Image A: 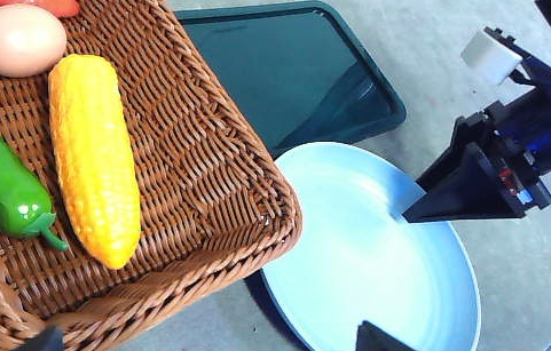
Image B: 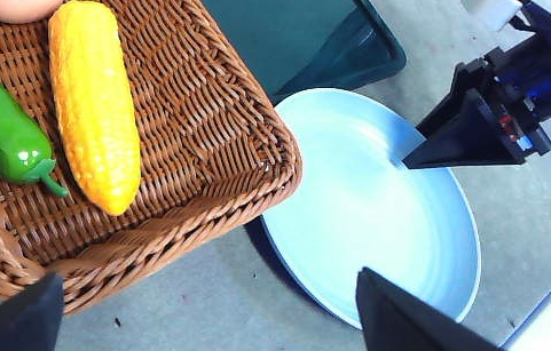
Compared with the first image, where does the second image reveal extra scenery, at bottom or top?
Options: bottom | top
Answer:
bottom
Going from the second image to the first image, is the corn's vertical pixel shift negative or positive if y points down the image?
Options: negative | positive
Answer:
positive
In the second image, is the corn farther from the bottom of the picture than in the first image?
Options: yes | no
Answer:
yes
